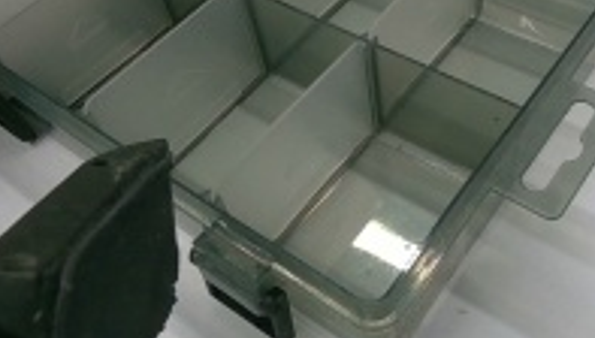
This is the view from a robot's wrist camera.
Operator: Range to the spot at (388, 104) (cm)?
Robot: Around 19.7 centimeters.
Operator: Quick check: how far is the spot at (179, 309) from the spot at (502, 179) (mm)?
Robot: Roughly 96 millimeters.
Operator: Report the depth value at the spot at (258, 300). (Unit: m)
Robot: It's 0.157 meters away.
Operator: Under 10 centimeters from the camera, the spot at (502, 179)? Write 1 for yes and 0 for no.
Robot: 0
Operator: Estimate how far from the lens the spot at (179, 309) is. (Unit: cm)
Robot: The depth is 18.8 centimeters.
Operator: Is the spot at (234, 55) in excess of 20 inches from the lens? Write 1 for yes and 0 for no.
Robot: 0
